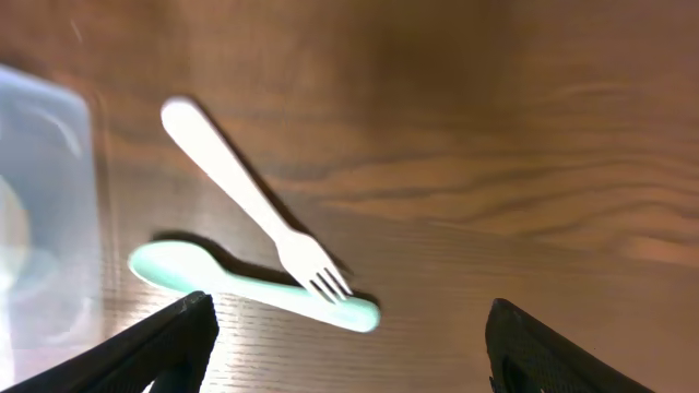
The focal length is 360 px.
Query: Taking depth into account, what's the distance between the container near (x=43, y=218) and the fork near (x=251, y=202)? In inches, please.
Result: 4.9 in
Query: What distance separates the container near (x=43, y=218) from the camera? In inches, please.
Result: 8.3 in
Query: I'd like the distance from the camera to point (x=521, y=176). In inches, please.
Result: 9.6 in
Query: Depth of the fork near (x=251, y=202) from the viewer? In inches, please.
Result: 8.8 in
